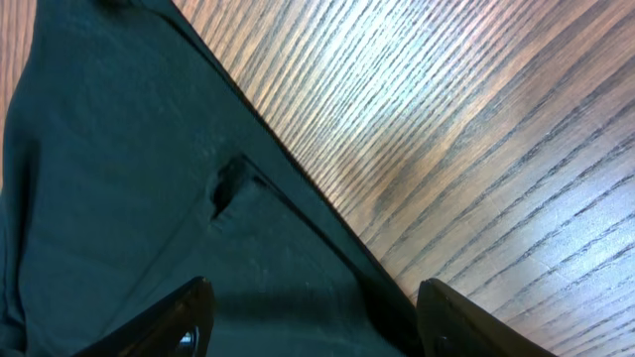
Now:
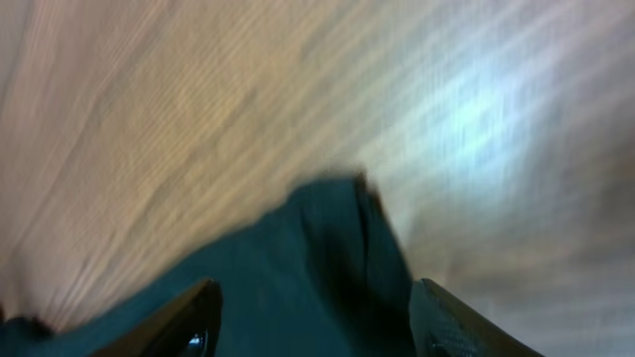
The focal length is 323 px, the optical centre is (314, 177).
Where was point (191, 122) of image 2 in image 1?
out of view
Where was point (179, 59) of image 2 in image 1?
out of view
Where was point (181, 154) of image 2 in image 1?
out of view
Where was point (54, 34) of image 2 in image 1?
out of view
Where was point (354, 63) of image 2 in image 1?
out of view
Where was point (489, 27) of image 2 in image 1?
out of view
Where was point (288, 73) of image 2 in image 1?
out of view
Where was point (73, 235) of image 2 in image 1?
out of view
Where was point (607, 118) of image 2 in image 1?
out of view
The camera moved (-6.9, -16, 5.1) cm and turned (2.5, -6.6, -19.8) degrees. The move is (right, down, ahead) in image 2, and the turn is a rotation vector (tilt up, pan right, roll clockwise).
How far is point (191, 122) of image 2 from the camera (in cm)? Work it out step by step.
Same point in image 1: out of view, so can't triangulate
Estimated depth ~ 19.9 cm
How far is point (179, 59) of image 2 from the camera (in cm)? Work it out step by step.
Same point in image 1: out of view, so can't triangulate
Estimated depth ~ 20.0 cm
